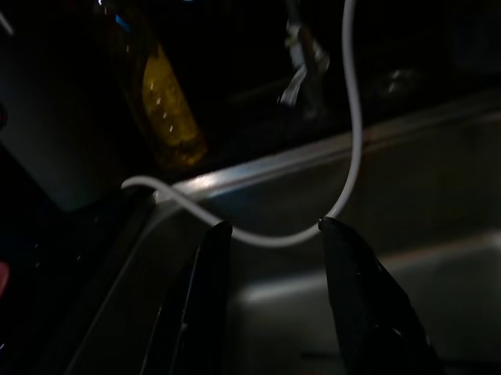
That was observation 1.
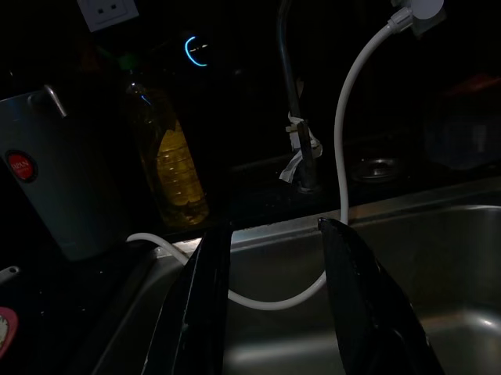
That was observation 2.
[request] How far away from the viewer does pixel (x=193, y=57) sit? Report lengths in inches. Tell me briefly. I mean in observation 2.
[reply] I'd say 19.1 inches.
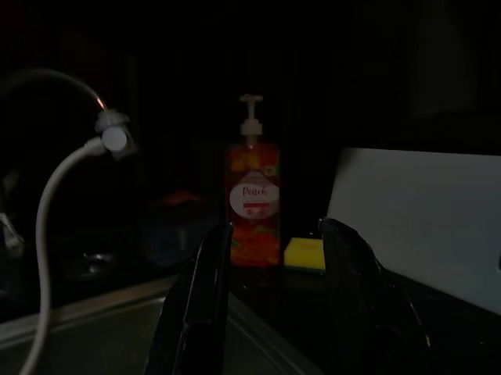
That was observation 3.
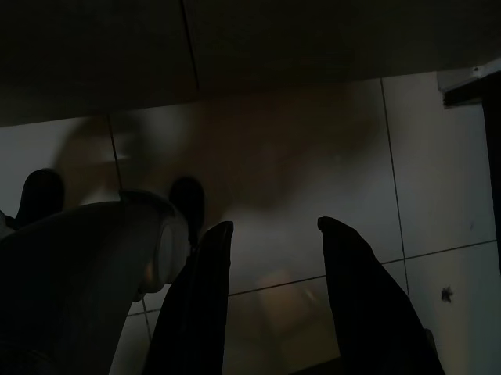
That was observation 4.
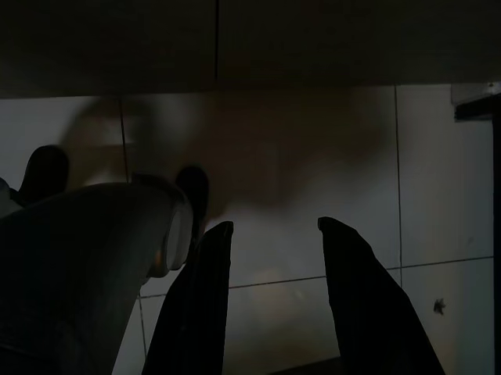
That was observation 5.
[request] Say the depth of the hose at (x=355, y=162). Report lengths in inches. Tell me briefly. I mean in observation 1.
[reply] It's about 14.6 inches away.
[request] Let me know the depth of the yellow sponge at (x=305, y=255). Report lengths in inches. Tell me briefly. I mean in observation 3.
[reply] Maybe 18.8 inches.
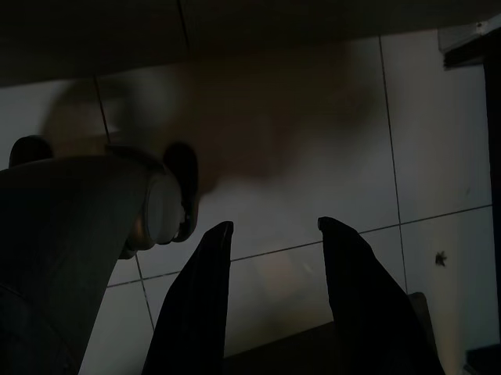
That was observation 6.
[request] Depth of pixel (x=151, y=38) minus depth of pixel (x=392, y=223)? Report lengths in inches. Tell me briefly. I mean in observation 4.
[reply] Just about -14.7 inches.
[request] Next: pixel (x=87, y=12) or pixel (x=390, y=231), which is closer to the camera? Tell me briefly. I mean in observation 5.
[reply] Pixel (x=87, y=12) sits closer.
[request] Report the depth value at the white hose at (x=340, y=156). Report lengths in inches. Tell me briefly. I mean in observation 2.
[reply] It's about 15.9 inches away.
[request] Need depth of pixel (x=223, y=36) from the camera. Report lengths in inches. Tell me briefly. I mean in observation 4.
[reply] 11.8 inches or so.
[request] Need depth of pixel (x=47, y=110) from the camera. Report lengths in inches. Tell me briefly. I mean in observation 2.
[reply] Close to 15.7 inches.
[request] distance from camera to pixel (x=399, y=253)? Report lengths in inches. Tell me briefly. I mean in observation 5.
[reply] I'd estimate 26.0 inches.
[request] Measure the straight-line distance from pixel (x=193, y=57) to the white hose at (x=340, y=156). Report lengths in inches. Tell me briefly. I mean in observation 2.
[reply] Somewhere around 10.5 inches.
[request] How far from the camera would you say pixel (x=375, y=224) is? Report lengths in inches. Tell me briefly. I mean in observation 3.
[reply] Depth: 19.5 inches.
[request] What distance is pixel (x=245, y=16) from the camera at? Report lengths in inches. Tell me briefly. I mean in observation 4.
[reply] Maybe 10.5 inches.
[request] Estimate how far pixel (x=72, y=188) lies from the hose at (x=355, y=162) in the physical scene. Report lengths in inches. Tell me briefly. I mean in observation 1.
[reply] Approximately 14.2 inches.
